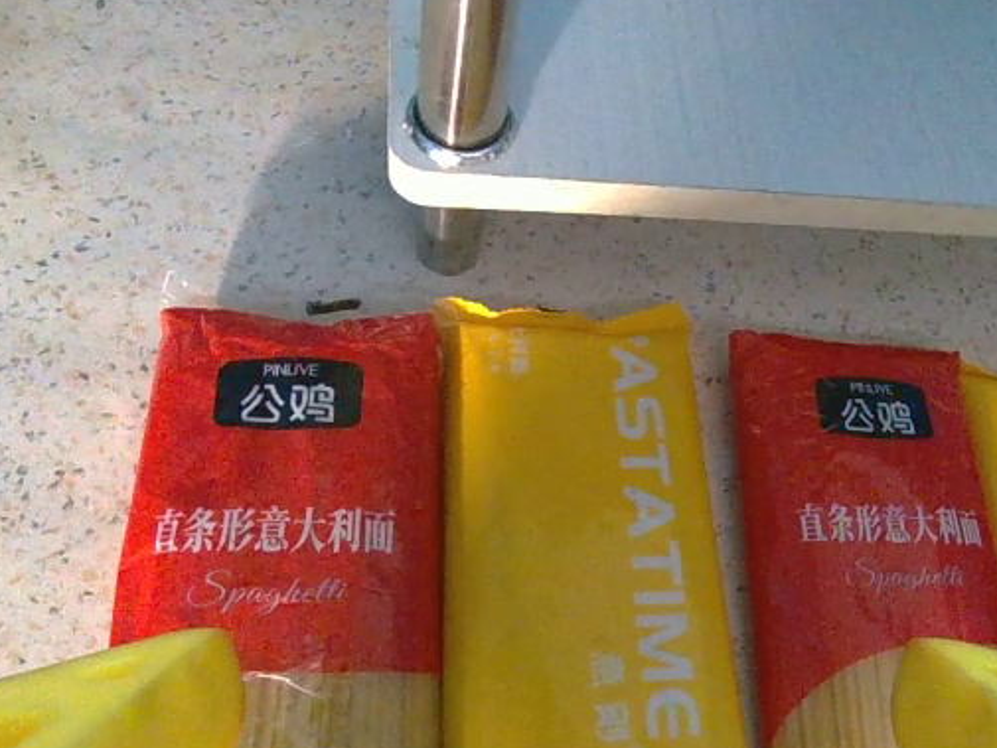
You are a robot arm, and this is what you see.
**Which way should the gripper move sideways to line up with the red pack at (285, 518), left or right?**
left

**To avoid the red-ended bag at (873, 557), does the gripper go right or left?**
left

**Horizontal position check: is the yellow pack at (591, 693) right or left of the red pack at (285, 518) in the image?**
right

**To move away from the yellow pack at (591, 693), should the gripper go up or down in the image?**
up

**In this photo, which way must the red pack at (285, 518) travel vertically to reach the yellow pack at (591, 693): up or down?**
down

